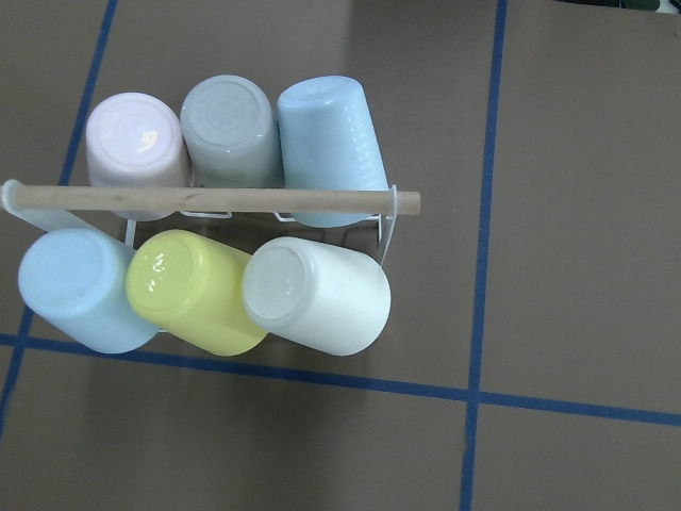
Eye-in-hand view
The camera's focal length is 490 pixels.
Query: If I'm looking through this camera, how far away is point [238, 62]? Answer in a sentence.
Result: That's 0.495 m.
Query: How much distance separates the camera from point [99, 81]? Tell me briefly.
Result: Around 0.492 m.
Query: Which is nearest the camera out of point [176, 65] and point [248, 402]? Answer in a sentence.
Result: That would be point [248, 402].
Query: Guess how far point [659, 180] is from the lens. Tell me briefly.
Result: Depth: 0.464 m.
